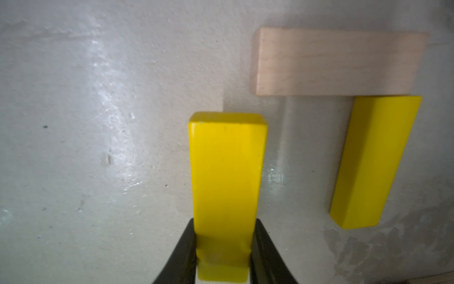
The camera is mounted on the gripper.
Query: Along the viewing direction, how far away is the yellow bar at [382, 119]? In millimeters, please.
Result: 93 millimeters
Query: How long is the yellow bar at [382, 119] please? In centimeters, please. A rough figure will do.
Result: 9 centimeters
